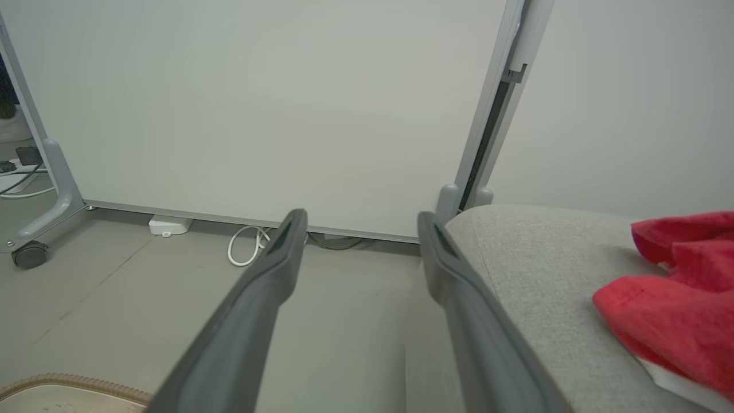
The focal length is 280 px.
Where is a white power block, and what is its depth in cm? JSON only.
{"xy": [170, 225], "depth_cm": 74.3}
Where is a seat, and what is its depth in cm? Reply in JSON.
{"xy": [534, 269], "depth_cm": 25.2}
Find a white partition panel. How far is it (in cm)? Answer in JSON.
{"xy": [257, 103], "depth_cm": 56.5}
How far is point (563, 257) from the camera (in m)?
0.26
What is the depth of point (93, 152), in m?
0.64
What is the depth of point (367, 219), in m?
0.70
